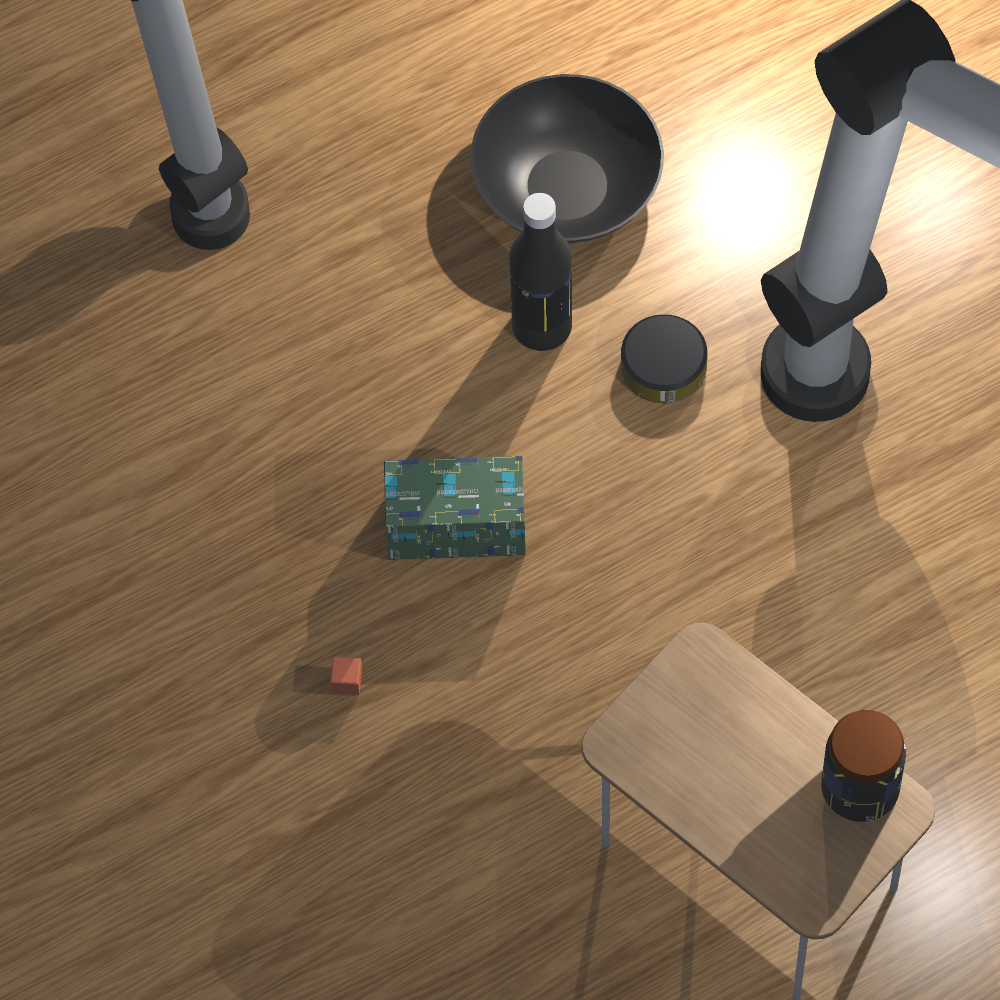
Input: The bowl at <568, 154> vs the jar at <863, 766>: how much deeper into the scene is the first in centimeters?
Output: 64
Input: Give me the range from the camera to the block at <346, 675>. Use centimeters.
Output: 395
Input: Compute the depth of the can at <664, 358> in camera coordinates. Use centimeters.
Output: 408
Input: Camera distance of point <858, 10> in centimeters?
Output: 430
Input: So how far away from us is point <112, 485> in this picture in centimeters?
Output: 407
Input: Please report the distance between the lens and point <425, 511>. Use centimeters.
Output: 397
